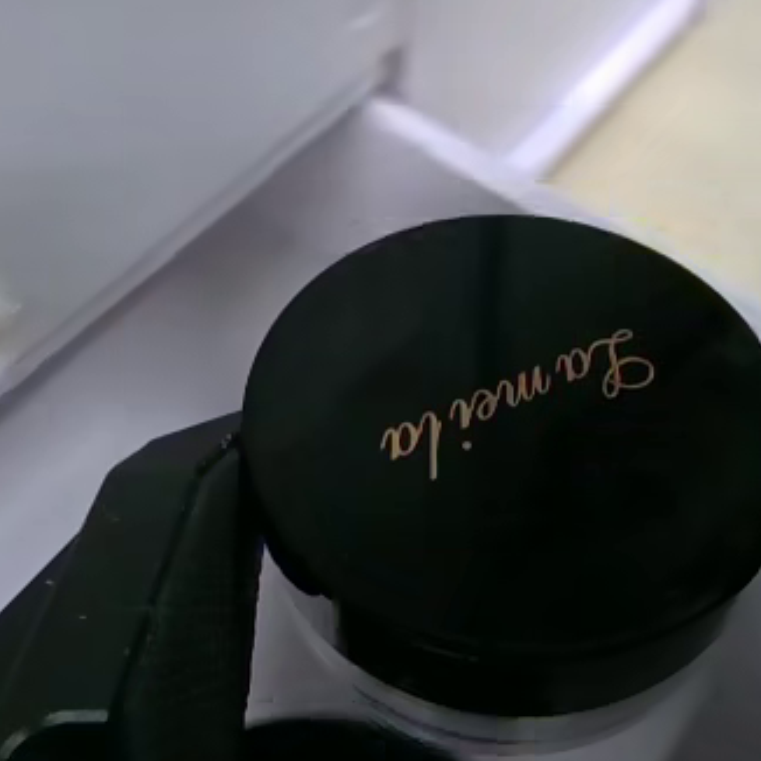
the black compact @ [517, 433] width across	0.05 meters
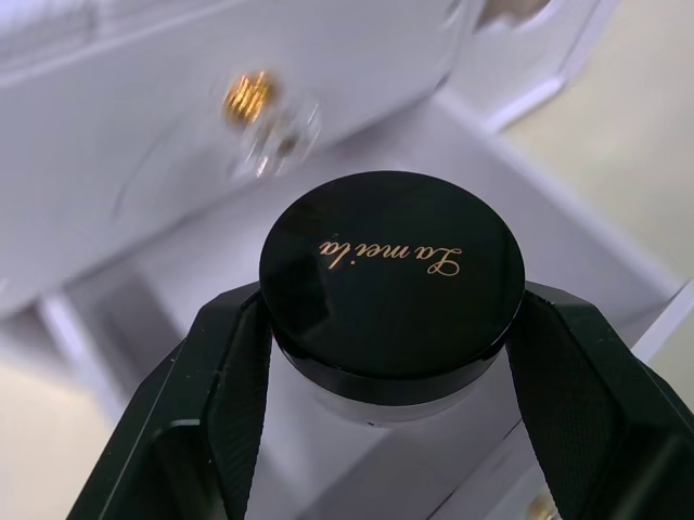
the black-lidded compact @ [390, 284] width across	0.05 meters
